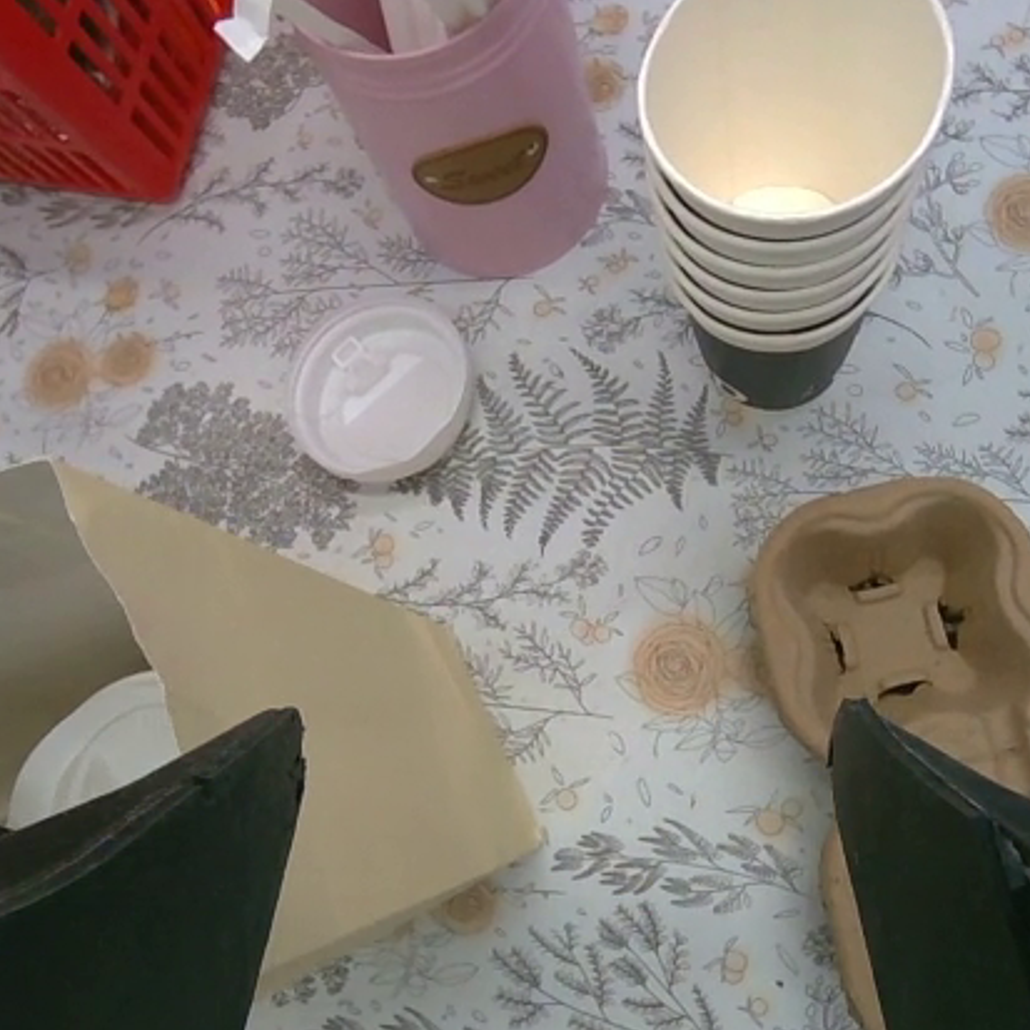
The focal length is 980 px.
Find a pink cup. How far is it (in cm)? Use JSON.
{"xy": [477, 128], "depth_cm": 38.0}
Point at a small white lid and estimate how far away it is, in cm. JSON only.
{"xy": [382, 395], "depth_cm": 47.4}
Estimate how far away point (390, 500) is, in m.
0.477
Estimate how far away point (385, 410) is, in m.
0.472
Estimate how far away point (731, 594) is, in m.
0.441
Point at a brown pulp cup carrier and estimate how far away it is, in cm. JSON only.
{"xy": [899, 594], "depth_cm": 40.1}
